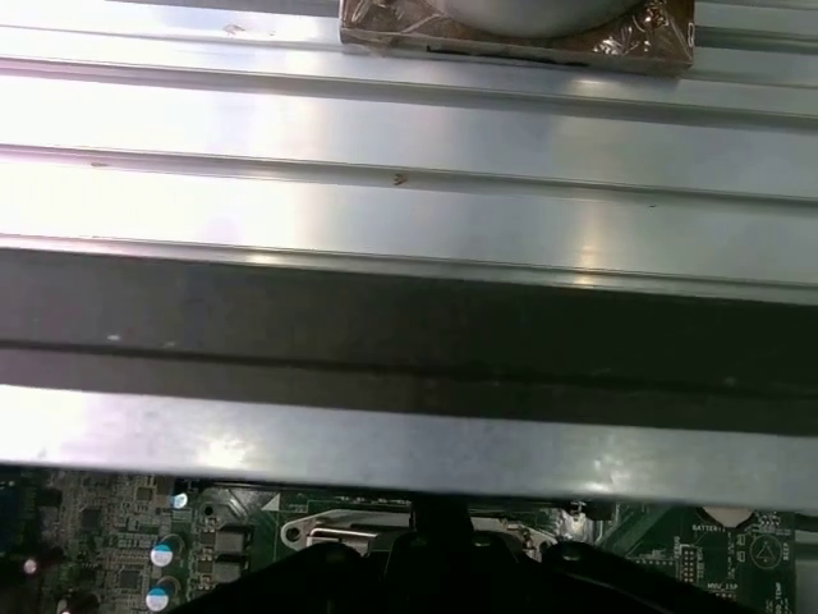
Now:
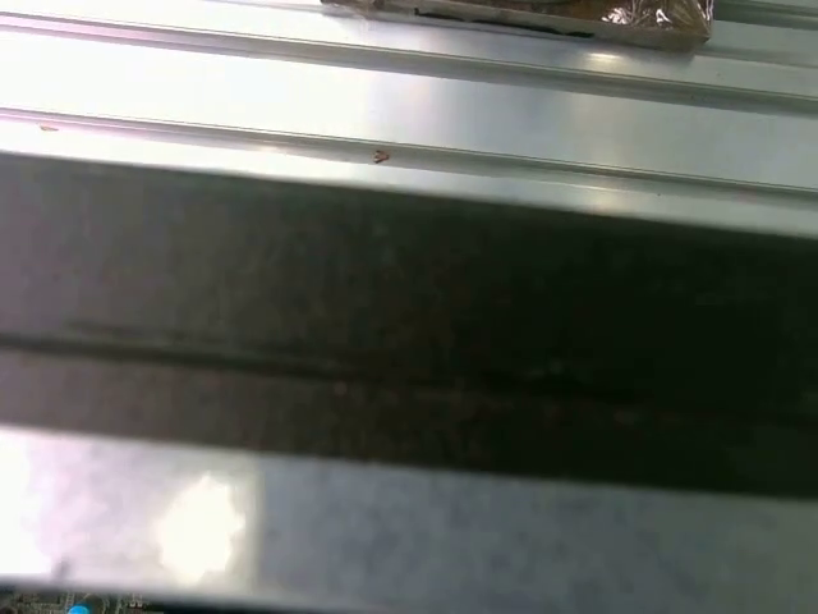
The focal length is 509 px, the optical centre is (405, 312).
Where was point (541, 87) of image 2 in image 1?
[542, 112]
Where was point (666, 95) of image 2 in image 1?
[657, 116]
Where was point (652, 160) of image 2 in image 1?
[646, 176]
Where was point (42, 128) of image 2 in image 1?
[92, 164]
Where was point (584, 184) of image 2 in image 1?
[585, 200]
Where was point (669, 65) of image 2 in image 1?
[658, 89]
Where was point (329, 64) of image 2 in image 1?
[348, 98]
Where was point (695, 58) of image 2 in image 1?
[682, 81]
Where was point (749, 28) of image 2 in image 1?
[730, 53]
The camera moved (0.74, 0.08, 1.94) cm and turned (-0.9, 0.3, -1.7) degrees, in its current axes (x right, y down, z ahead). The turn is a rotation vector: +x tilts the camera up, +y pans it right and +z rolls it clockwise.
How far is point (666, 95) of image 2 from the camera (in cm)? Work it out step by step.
In image 1: (657, 116)
Lens distortion: small
Without the rotation = (657, 116) rotated by (0.9, -0.3, 1.7) degrees = (661, 115)
Parallax in y = 115 − 95 = 20 px
Pixels from centre = 115 − 312 = -197 px
Depth = (focal length × move down − pixels from centre × move ahead) ÷ parallax = (509 × 0.08 − (-197) × 1.94) ÷ 20 = (40.72 − (-382.18)) ÷ 20 = 422.9 ÷ 20 = 21.1 cm
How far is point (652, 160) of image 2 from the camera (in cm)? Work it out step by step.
In image 1: (646, 176)
Lens distortion: small
Without the rotation = (646, 176) rotated by (0.9, -0.3, 1.7) degrees = (648, 175)
Parallax in y = 175 − 160 = 15 px
Pixels from centre = 175 − 312 = -137 px
Depth = (focal length × move down − pixels from centre × move ahead) ÷ parallax = (509 × 0.08 − (-137) × 1.94) ÷ 15 = (40.72 − (-265.78)) ÷ 15 = 306.5 ÷ 15 = 20.4 cm
